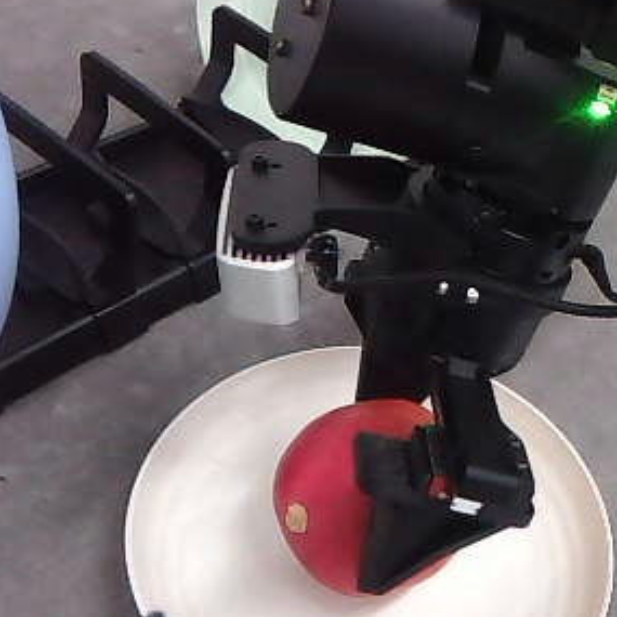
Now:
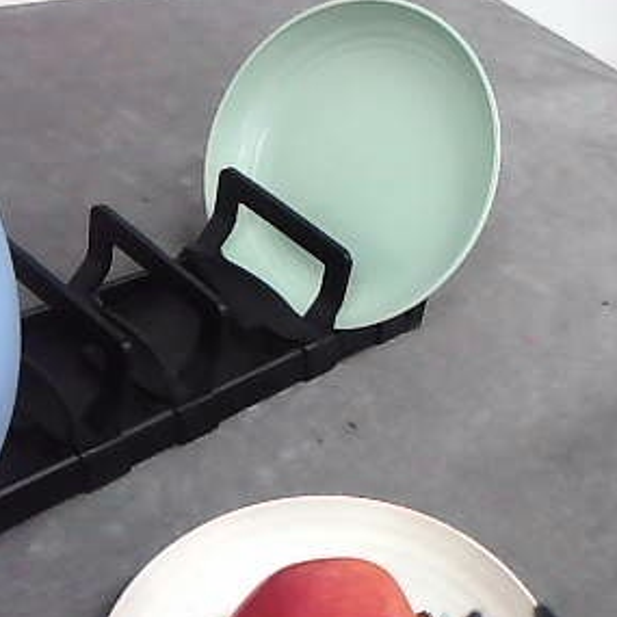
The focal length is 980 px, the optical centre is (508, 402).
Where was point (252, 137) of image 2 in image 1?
out of view
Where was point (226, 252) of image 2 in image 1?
[225, 99]
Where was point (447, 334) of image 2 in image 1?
hidden
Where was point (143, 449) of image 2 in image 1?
[160, 307]
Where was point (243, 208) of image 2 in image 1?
[240, 50]
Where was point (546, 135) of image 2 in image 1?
out of view
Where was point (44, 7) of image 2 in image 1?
out of view
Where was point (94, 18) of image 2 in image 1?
out of view
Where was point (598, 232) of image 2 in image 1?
out of view
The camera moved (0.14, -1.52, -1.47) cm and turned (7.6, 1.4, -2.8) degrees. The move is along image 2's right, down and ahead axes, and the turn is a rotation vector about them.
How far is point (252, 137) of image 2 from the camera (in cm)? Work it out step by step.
Match in image 1: out of view, so can't triangulate
Depth by eye: about 62.9 cm
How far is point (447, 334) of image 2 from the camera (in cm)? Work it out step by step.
Match in image 1: hidden, so can't triangulate
Depth by eye: about 65.7 cm
